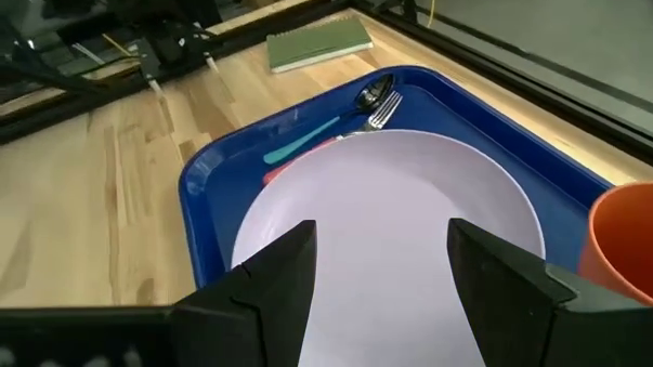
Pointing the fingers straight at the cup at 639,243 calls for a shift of 6.6 inches right and 2.5 inches down.
